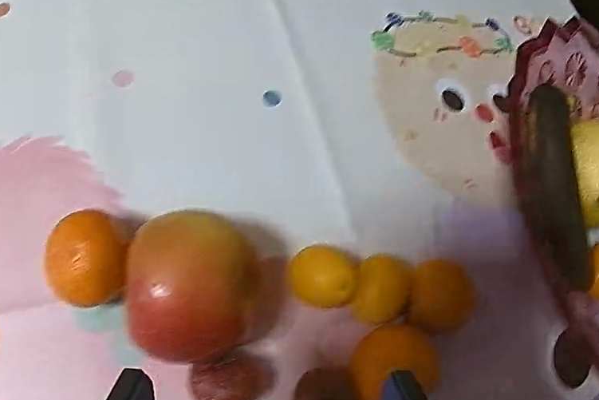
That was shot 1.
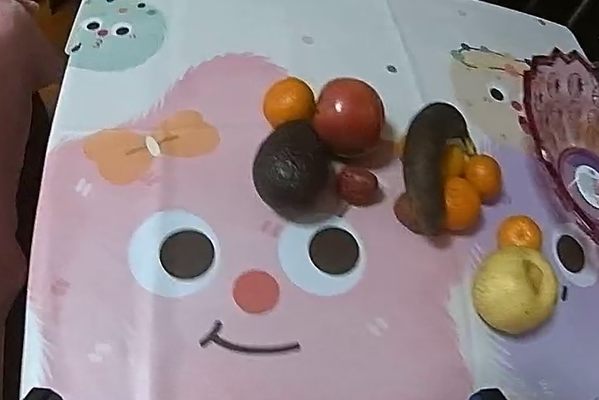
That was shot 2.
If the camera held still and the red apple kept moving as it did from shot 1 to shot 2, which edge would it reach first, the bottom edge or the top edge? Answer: The top edge.
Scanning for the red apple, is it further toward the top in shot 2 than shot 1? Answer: Yes.
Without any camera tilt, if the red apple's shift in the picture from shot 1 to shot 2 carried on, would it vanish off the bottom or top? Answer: Top.
